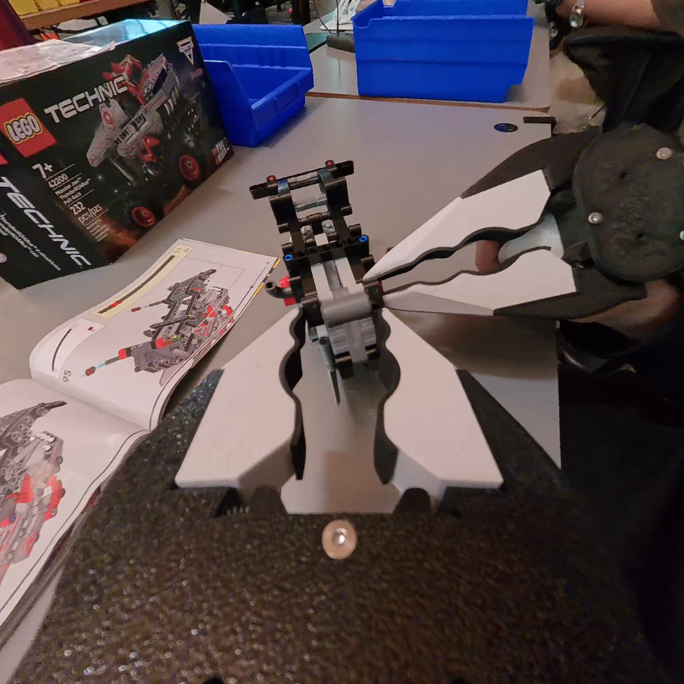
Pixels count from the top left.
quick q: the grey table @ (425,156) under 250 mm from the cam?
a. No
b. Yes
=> a
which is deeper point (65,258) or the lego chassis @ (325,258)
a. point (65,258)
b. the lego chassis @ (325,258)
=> a
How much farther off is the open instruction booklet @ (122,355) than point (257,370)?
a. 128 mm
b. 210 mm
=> a
